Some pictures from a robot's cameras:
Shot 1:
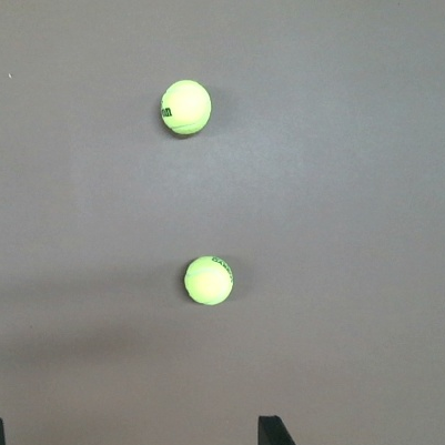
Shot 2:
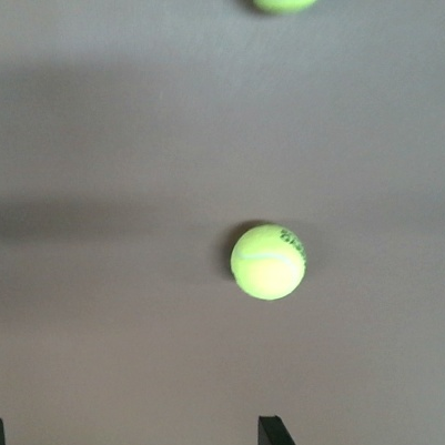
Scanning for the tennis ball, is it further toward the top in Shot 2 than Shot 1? no
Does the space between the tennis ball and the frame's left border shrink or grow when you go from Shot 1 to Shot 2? grow
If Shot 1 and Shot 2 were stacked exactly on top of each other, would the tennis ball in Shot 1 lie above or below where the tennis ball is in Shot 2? above
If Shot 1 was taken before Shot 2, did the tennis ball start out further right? no
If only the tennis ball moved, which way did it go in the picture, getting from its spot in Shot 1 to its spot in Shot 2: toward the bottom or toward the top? toward the bottom
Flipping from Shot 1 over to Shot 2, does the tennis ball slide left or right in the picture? right
